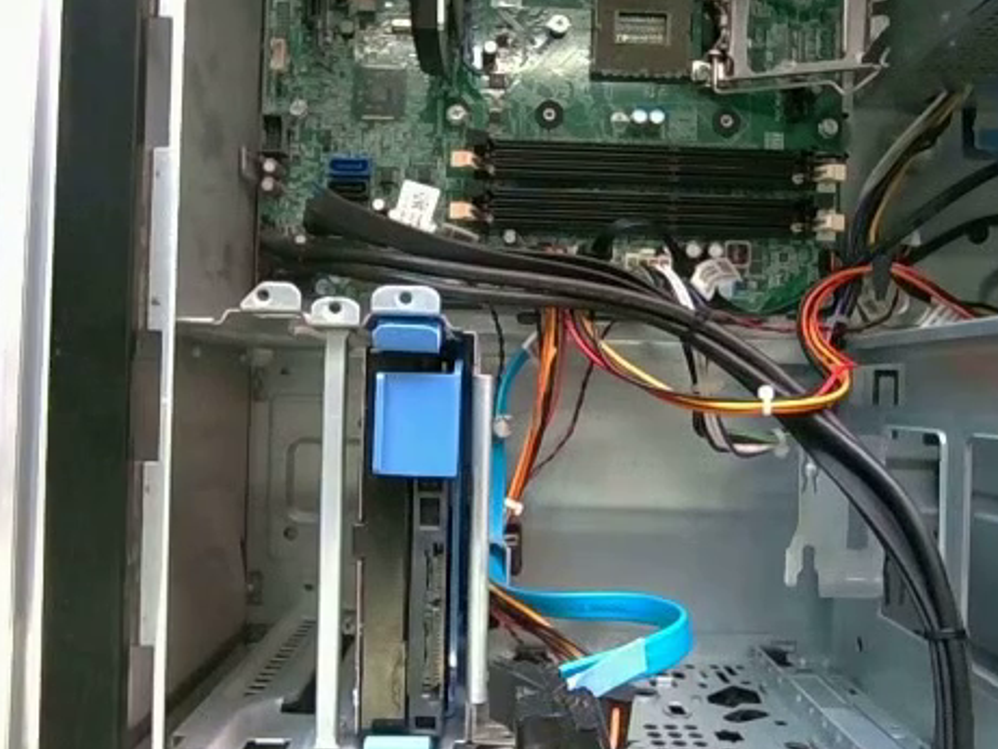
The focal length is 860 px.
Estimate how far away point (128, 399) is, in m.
0.202
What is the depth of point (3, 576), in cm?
37.4
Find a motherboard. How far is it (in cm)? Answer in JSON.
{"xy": [553, 50], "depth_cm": 36.3}
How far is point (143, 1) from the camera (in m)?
0.205
